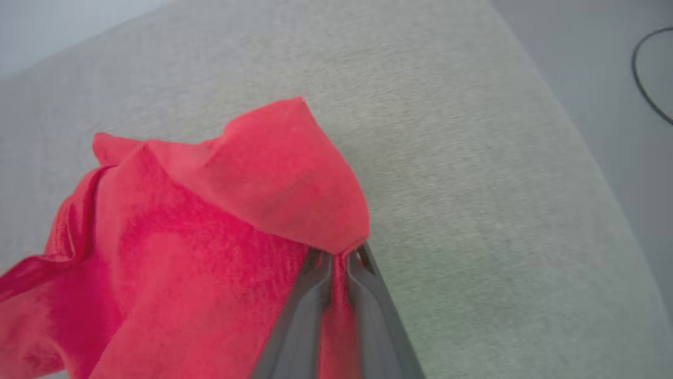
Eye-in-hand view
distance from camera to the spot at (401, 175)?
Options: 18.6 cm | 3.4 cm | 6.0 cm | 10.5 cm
18.6 cm

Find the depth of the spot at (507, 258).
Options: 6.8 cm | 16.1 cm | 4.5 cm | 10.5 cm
16.1 cm

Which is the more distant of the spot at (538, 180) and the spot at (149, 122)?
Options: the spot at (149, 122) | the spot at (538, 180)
the spot at (149, 122)

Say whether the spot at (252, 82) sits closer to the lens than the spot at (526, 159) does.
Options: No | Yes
No

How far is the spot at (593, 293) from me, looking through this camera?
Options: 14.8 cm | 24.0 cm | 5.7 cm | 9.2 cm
14.8 cm

